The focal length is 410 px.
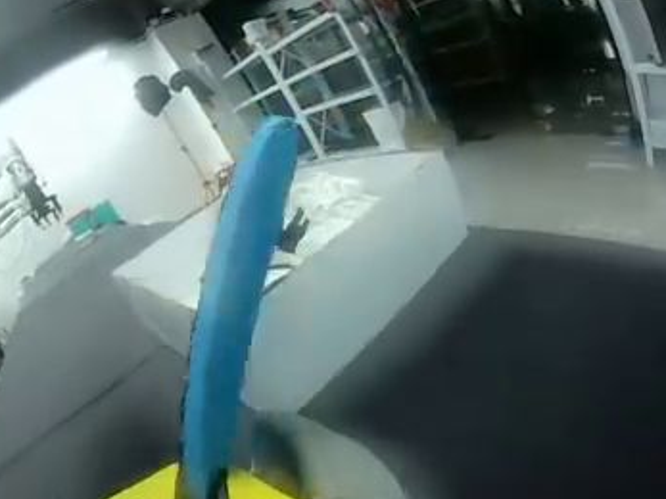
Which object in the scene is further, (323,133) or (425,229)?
(323,133)

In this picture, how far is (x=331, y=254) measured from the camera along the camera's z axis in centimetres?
29.7

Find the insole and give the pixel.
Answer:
(231,265)

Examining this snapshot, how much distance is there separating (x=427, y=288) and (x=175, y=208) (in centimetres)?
458.0

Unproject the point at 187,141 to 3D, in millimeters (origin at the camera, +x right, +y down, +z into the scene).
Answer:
(-1652, -1338, 4510)

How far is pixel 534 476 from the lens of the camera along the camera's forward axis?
0.581 ft

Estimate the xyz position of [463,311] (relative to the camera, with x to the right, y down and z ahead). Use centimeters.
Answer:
(11.2, 4.7, 32.7)

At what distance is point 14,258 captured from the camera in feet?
10.273

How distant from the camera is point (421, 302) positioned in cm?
35.9

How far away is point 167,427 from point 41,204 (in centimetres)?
143.6

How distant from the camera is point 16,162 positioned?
46.48 inches

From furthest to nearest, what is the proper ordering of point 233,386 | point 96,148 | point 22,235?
point 96,148
point 22,235
point 233,386

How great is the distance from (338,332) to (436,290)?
0.367 feet

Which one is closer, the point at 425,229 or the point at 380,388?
the point at 380,388

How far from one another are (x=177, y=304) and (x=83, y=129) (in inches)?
178.27

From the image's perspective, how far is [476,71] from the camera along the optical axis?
441.0 cm

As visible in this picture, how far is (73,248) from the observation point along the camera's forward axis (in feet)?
7.479

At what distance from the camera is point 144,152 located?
165.51 inches
